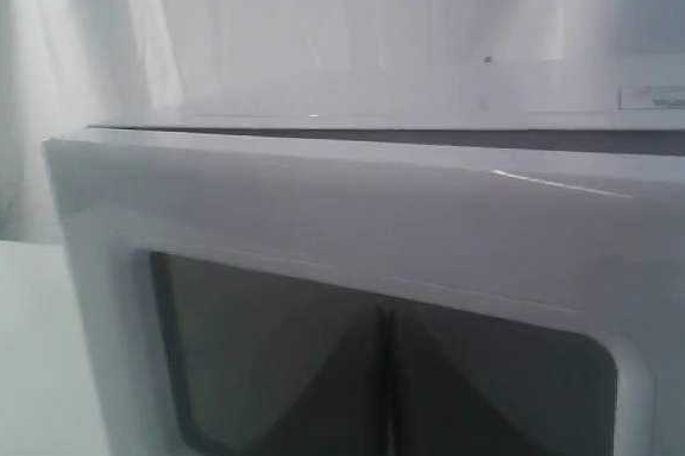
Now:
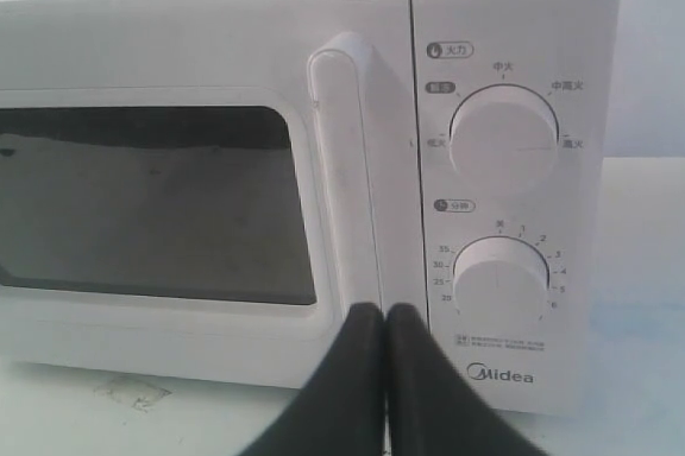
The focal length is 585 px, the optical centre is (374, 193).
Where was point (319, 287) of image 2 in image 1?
out of view
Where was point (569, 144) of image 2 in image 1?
out of view
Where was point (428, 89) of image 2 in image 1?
out of view
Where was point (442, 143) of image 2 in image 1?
out of view
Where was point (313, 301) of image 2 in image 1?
out of view
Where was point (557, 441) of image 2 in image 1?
out of view
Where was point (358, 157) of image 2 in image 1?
out of view
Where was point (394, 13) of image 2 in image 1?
out of view
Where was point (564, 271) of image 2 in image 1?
out of view
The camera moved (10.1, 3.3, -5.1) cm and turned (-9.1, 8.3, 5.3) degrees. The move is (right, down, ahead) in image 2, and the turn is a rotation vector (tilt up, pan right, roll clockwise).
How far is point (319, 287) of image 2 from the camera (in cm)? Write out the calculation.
In image 1: out of view, so can't triangulate
Depth by eye ≈ 31.8 cm
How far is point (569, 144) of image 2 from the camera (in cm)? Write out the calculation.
In image 1: out of view, so can't triangulate
Depth by eye ≈ 24.9 cm
